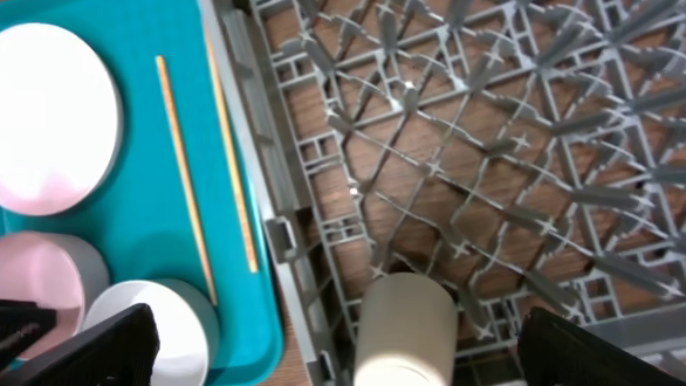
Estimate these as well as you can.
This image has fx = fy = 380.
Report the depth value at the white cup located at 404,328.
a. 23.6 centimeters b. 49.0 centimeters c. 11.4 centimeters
a.
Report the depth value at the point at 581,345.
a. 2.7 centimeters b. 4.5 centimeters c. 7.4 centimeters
c.
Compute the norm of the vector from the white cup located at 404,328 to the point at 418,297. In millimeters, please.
32 millimeters
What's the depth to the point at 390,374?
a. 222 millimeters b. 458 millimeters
a.
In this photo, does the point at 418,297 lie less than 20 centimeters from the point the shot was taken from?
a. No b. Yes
a.
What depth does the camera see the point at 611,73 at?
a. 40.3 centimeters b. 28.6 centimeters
b.
